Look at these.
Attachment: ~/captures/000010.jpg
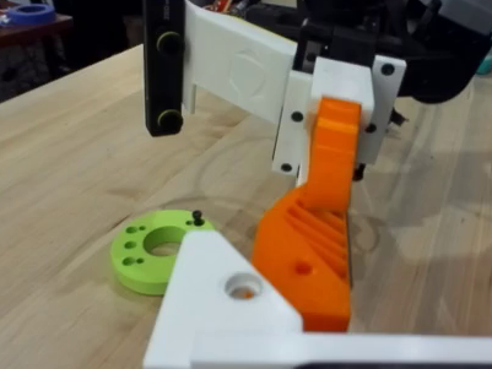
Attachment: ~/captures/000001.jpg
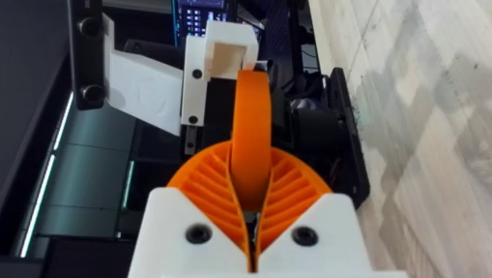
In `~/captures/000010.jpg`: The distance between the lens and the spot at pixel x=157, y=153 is 0.539 m.
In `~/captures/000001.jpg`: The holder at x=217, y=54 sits 0.230 m from the camera.
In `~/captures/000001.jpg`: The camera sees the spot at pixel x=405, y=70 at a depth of 0.331 m.
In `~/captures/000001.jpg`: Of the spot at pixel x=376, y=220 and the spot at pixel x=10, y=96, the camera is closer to the spot at pixel x=376, y=220.
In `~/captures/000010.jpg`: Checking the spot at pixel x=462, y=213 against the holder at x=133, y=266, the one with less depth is the holder at x=133, y=266.
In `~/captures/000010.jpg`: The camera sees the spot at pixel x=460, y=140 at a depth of 0.560 m.
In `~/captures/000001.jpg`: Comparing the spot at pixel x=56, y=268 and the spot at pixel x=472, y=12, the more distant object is the spot at pixel x=56, y=268.
